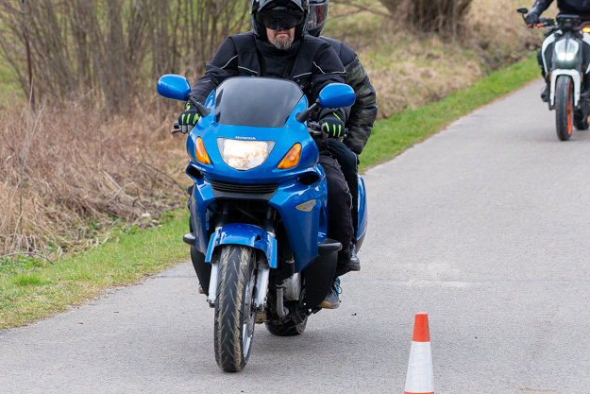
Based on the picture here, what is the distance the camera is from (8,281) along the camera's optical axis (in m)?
15.6

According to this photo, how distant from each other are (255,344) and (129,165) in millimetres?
10929

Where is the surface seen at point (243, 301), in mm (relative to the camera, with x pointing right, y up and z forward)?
(-247, -498, 10459)

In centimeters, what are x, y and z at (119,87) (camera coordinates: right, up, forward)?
(-252, 157, 3163)

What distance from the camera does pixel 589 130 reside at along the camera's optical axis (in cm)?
2827

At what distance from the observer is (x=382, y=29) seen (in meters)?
45.8

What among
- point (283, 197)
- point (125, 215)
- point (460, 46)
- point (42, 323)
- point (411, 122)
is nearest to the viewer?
point (283, 197)

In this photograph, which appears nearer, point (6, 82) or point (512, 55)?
point (6, 82)

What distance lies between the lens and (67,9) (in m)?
31.4

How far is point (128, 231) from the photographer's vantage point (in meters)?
20.2

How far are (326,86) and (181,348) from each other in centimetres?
181

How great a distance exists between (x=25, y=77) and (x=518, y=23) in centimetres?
1978

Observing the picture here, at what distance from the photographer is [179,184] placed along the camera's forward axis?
23.2 m

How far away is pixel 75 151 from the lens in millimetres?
21866

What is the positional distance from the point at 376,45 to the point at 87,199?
75.2 feet

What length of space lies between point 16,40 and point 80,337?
67.6ft

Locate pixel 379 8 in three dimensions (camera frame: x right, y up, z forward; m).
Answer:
(1.82, 4.05, 47.27)

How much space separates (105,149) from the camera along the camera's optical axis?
2329 centimetres

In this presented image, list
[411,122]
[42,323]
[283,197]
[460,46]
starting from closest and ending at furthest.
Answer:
1. [283,197]
2. [42,323]
3. [411,122]
4. [460,46]

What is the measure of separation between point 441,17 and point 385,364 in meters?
34.1

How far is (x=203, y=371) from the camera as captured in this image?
36.2 feet

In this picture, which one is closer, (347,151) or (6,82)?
(347,151)
